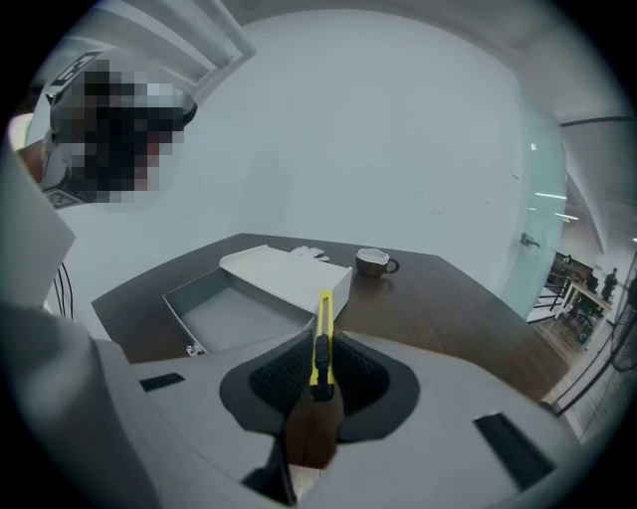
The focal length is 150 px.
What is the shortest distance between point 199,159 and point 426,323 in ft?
4.53

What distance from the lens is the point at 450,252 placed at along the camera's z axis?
734mm

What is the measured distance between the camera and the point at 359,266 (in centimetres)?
45.8

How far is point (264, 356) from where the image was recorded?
6.0 centimetres

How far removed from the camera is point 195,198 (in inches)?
33.51

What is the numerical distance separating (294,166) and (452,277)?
896 millimetres

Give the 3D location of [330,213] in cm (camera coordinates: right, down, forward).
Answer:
(5.2, -21.7, 77.8)

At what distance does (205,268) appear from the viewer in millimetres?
416

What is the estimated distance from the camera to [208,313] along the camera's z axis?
0.778 feet

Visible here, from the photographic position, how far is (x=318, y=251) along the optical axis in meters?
0.63

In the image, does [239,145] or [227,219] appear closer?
[239,145]

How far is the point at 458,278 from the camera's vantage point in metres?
0.47

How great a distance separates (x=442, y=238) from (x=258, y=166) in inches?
44.01

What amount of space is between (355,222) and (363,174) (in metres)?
0.25

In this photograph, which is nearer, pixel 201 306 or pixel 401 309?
pixel 201 306

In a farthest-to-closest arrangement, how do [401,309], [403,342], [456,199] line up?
[456,199]
[401,309]
[403,342]

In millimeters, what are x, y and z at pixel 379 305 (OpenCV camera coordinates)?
(134, 118, 321)

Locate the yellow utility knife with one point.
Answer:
[323,310]

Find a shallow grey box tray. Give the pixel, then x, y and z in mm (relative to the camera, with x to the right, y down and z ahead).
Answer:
(234, 310), at (-167, 109, 257)
